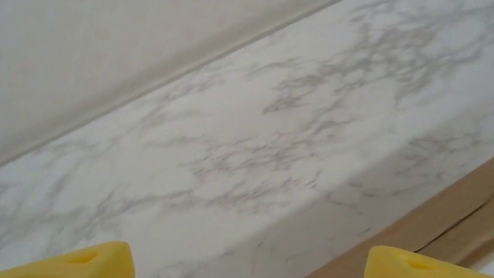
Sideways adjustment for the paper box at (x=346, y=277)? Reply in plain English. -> Roughly 6.0 centimeters right.
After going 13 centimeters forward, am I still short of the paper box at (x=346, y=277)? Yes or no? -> no
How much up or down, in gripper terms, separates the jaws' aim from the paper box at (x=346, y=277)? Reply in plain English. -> Shift 9.8 centimeters down to line up.
